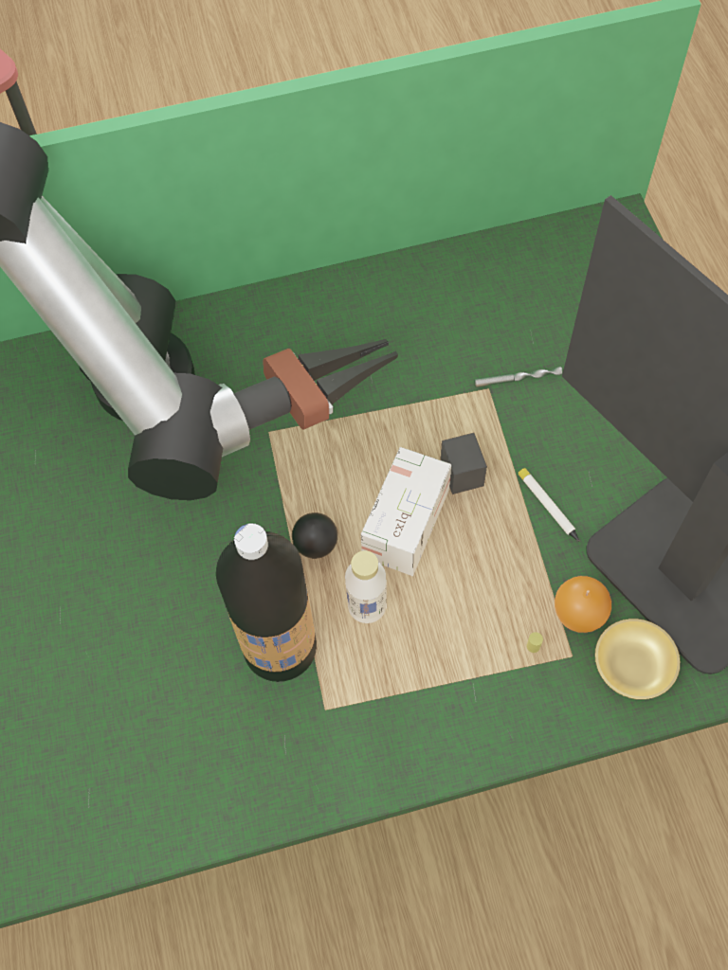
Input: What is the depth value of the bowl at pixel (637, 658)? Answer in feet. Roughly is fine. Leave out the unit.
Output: 4
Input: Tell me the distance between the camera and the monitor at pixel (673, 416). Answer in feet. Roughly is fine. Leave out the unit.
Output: 4
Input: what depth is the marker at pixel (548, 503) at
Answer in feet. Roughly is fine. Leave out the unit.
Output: 5
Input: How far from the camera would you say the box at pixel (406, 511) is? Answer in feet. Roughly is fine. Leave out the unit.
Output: 4
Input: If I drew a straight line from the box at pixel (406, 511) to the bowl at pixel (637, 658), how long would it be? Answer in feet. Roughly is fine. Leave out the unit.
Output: 1
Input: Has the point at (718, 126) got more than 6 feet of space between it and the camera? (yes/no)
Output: yes
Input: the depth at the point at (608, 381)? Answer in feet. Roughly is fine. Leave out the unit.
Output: 4
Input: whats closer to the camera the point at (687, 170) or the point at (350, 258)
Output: point at (350, 258)
